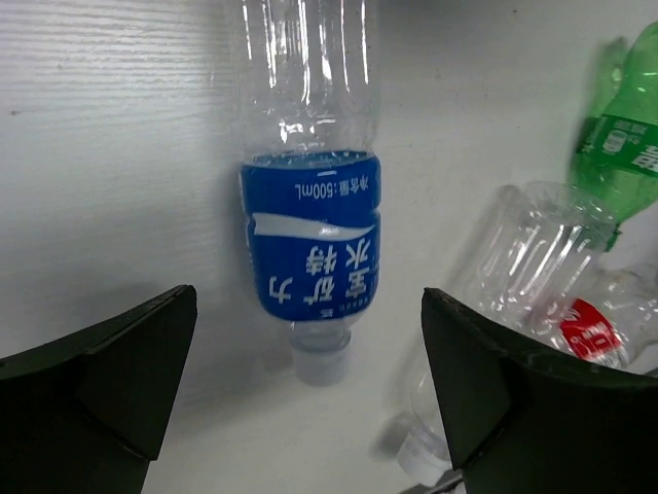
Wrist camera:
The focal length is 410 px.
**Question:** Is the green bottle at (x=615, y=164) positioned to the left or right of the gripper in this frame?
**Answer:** Right.

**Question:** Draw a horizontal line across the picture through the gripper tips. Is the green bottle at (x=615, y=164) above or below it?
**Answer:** Above.

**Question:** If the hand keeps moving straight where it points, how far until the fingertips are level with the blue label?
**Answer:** 3.0 cm.

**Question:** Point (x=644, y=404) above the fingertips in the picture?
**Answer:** No.

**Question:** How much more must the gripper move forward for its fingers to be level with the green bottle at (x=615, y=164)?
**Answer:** 14.4 cm.

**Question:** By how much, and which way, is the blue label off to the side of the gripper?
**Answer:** Right by 0.2 cm.

